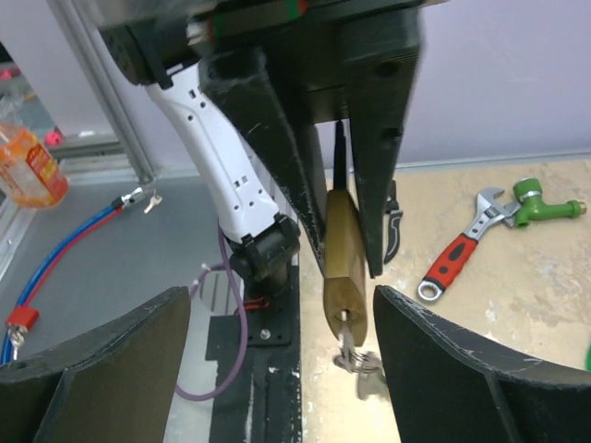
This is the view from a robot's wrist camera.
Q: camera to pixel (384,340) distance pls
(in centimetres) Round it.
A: 13 centimetres.
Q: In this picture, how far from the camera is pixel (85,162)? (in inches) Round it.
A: 33 inches.
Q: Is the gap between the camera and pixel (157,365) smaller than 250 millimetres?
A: Yes.
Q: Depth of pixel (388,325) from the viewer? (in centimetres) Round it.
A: 13 centimetres.
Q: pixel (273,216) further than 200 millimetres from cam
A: Yes.
